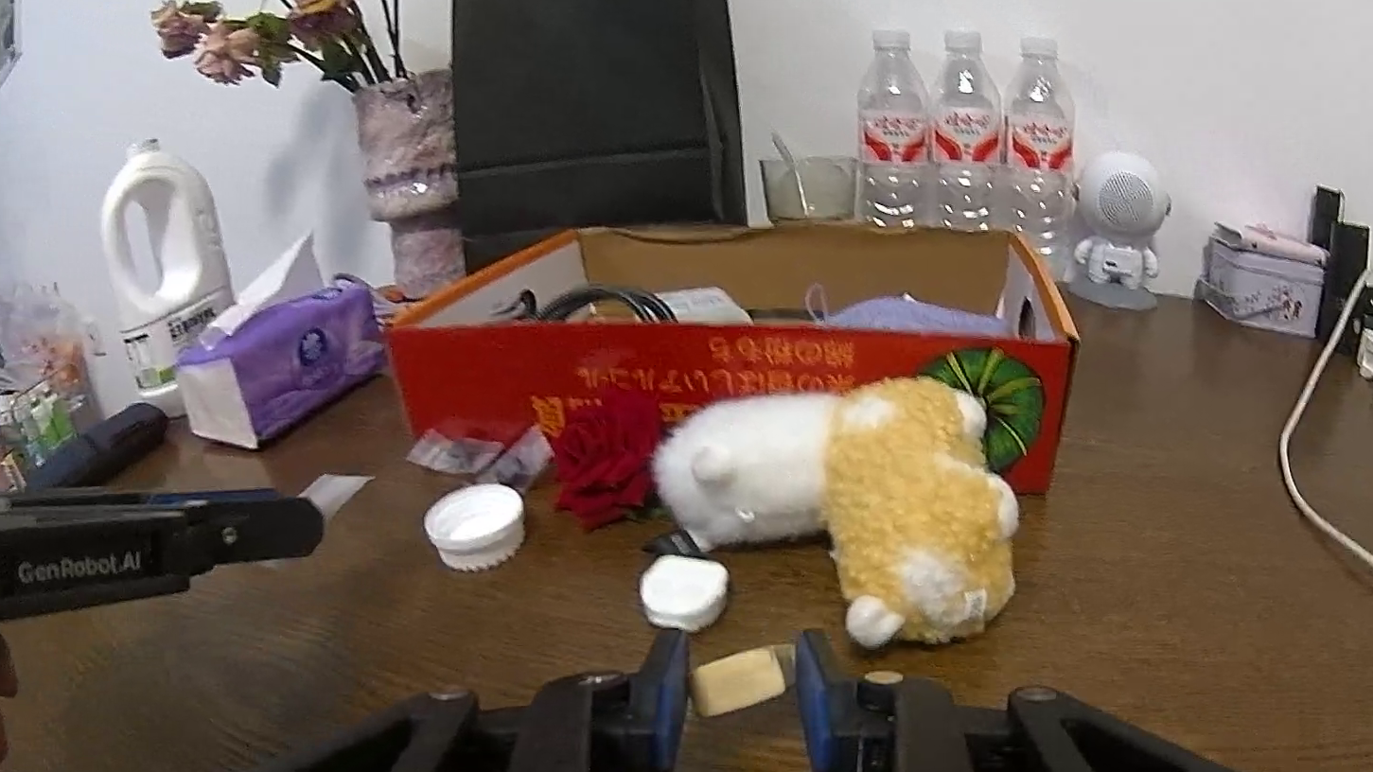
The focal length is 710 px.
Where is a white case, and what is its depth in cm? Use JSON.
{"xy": [685, 593], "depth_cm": 22.7}
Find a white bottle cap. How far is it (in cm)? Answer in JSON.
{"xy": [477, 529], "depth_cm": 26.1}
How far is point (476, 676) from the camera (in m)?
0.214
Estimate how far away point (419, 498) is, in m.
0.316
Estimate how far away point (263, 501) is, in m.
0.146
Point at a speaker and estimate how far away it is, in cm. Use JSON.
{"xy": [1118, 224], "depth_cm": 50.0}
